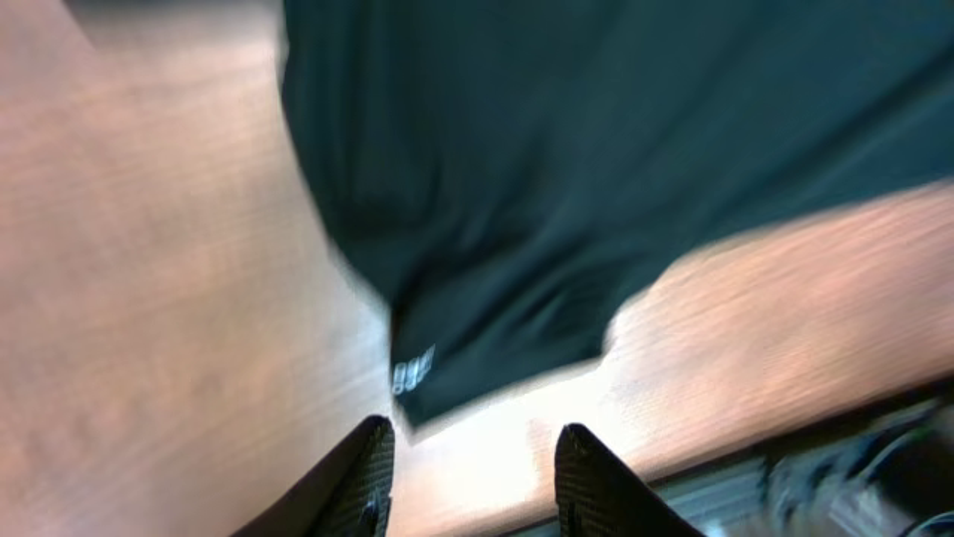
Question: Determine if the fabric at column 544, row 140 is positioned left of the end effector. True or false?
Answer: False.

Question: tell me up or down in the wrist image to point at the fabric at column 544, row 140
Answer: up

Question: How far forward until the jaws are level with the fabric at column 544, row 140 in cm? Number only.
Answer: 17.6

